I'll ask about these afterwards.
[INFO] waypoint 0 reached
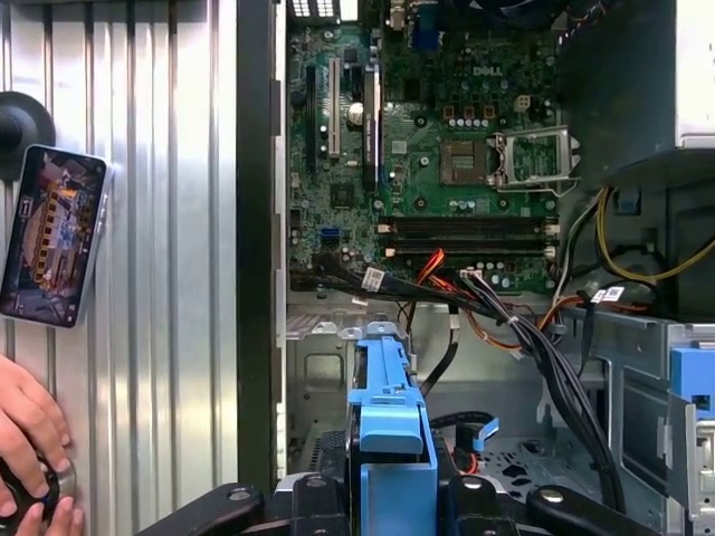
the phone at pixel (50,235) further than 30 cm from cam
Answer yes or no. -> yes
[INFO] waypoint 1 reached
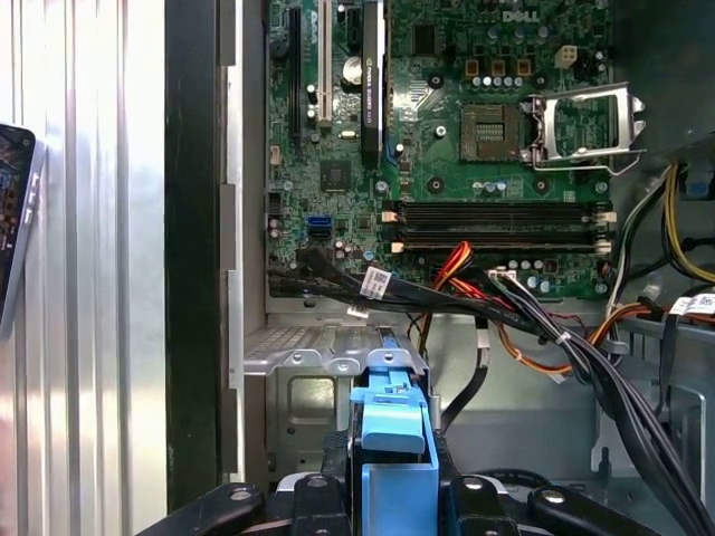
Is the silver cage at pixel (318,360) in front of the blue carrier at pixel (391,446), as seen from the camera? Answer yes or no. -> no
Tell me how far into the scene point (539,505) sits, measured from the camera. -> Roughly 10.3 cm from the viewpoint.
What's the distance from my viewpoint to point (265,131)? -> The depth is 31.5 cm.
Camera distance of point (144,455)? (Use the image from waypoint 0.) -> Point (144,455) sits about 42.5 cm away.
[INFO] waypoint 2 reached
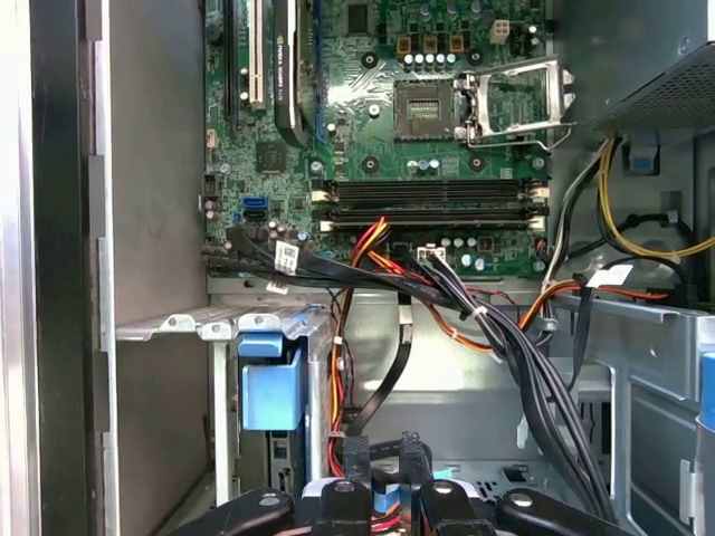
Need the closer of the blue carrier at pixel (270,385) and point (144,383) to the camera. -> The blue carrier at pixel (270,385) is nearer.
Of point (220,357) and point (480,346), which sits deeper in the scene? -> Probably point (480,346).
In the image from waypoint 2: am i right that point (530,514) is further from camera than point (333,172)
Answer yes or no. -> no
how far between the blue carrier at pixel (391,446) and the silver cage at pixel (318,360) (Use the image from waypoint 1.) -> Close to 6.1 cm.
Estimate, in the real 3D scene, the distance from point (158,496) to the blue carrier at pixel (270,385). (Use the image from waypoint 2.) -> About 12.6 cm.
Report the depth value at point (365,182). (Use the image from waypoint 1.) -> It's about 31.4 cm away.
